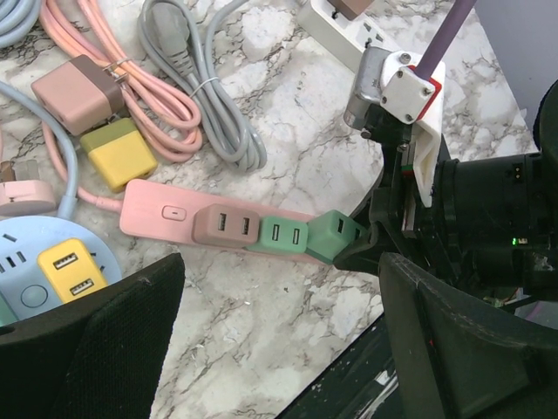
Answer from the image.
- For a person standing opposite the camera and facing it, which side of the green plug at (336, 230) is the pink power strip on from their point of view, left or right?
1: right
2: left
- 1
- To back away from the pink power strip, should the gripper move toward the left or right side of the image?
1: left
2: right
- 2
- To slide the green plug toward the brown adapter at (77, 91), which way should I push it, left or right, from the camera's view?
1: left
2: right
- 1
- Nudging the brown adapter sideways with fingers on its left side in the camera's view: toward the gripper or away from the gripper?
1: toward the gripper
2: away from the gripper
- 1
